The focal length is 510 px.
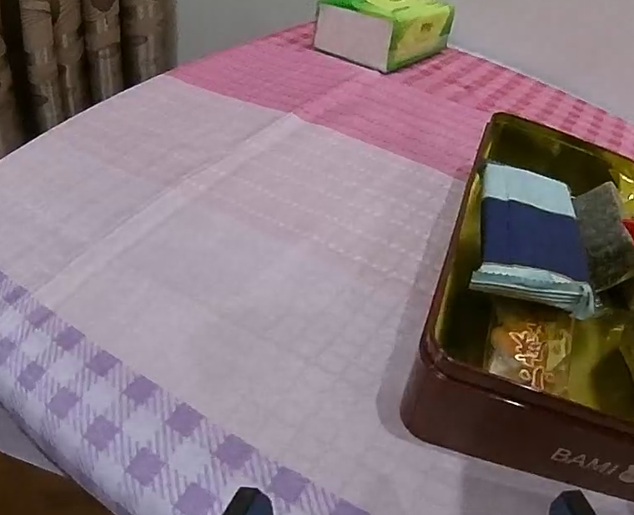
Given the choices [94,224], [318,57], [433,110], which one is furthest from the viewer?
[318,57]

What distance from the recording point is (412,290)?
26.6cm

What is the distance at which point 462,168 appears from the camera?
368 millimetres

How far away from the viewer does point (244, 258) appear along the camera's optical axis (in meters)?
0.276

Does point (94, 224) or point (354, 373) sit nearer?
point (354, 373)

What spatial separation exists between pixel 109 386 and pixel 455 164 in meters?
0.282

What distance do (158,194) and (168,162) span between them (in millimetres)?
39

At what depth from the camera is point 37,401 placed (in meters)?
0.201

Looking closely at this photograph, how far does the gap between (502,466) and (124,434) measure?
0.159m

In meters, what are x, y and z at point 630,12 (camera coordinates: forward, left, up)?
(0.448, -0.323, 0.295)

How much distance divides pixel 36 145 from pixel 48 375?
0.763 feet

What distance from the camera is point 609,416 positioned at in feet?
0.508

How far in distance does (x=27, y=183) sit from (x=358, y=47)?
0.333 m

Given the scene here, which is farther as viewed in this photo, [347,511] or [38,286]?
[38,286]

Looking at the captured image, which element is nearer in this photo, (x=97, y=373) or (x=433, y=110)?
(x=97, y=373)

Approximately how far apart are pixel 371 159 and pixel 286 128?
74 mm

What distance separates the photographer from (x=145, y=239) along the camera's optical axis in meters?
0.284

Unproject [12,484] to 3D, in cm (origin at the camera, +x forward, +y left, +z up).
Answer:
(72.5, 55.9, -35.5)

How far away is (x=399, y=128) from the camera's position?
0.405m

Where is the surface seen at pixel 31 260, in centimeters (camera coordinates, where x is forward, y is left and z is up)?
(26.8, 16.8, 0.6)

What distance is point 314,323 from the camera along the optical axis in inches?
9.65

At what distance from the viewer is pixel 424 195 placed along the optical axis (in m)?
0.334

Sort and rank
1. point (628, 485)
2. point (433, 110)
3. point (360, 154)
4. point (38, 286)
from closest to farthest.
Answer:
point (628, 485)
point (38, 286)
point (360, 154)
point (433, 110)
